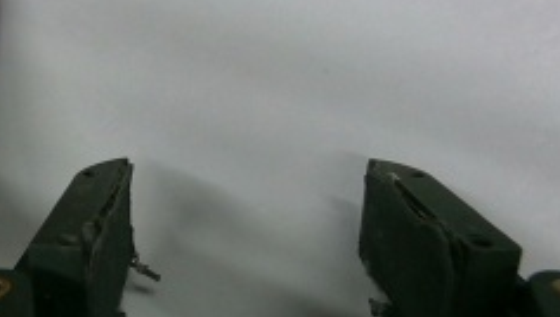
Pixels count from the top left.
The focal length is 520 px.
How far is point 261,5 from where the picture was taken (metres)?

About 0.136 m

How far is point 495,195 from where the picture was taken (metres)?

About 0.121 m

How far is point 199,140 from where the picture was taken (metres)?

About 0.123 m

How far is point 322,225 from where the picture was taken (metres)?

About 0.117 m

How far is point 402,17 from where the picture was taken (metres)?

About 0.136 m

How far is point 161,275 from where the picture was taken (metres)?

About 0.112 m

